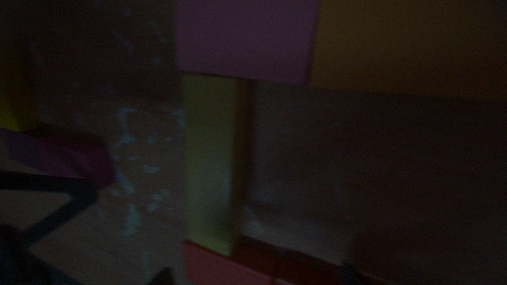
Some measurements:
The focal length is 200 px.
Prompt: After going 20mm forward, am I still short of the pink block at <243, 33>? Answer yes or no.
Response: Yes.

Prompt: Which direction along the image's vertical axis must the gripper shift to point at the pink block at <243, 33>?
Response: Up.

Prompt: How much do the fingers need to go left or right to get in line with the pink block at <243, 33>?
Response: 7mm to the left.

